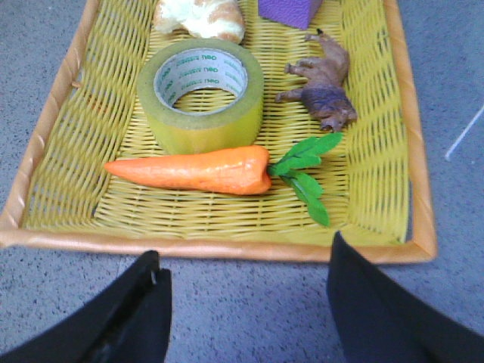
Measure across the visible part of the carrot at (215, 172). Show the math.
Actual size ≈ 11.6 cm
Edges: (127, 179), (266, 168)
Apparent size = √((266 − 127)² + (179 − 168)²) = 139 px
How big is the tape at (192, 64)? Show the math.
Actual size ≈ 10.4 cm
Edges: (141, 105), (263, 85)
Apparent size = √((263 − 141)² + (105 − 85)²) = 124 px
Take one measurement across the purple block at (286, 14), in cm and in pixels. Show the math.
Actual size ≈ 6.3 cm
Edges: (259, 14), (314, 14)
Apparent size = 314 − 259 = 55 px
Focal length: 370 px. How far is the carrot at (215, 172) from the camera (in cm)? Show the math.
Depth = focal length × actual size / apparent size = 370 × 11.6 / 139 = 30.9 cm
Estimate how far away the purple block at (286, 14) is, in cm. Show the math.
Depth = focal length × actual size / apparent size = 370 × 6.3 / 55 = 42.4 cm
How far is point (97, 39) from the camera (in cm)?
36.1
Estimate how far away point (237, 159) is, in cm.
29.2
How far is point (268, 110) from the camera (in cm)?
37.1
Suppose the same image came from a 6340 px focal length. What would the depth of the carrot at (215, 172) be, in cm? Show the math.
Depth = focal length × actual size / apparent size = 6340 × 11.6 / 139 = 529.1 cm
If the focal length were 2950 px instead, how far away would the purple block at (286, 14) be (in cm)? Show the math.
Depth = focal length × actual size / apparent size = 2950 × 6.3 / 55 = 337.9 cm
